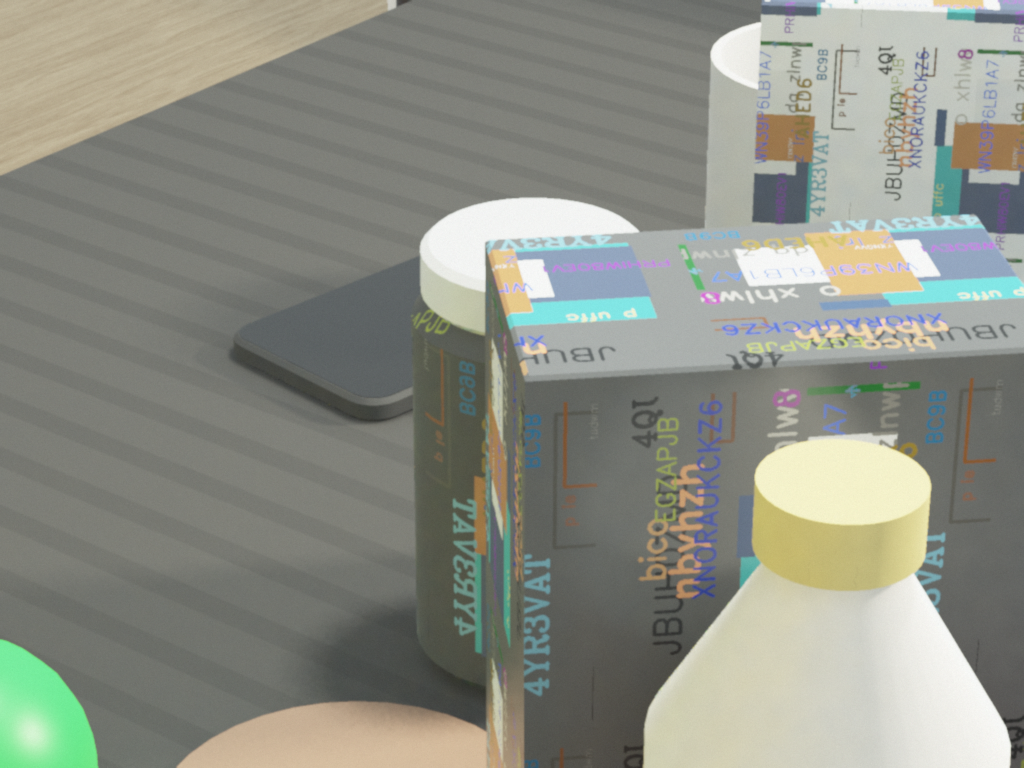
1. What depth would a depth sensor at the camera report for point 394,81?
Estimated at 1.125 m.
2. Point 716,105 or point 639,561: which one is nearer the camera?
Pretty sure it's point 639,561.
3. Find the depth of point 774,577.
Maybe 0.478 m.
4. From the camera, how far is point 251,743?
About 0.701 m.
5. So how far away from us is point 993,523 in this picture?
About 0.538 m.
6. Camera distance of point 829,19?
The camera is 0.658 m from point 829,19.
